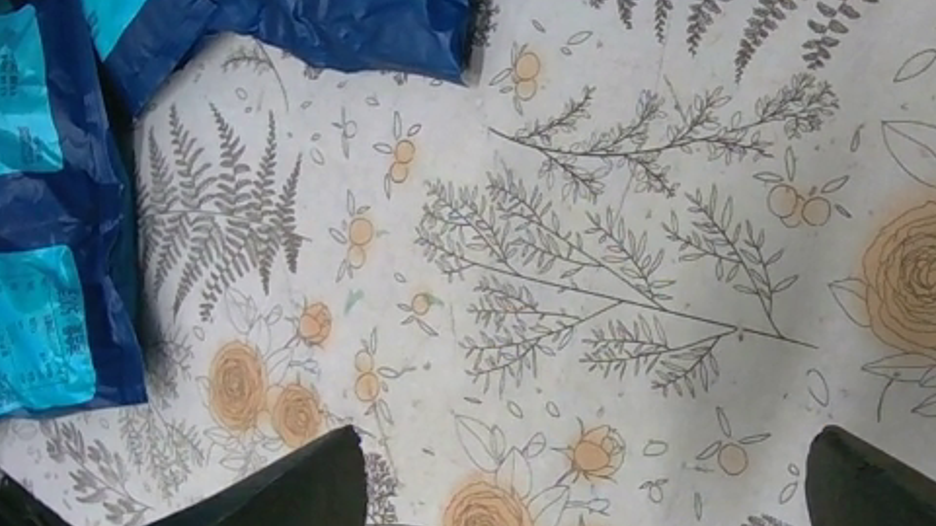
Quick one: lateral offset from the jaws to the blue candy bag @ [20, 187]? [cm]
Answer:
26.1 cm to the left, roughly.
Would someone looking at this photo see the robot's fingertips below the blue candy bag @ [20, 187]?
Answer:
Yes.
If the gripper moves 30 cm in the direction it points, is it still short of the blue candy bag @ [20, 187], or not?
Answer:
no
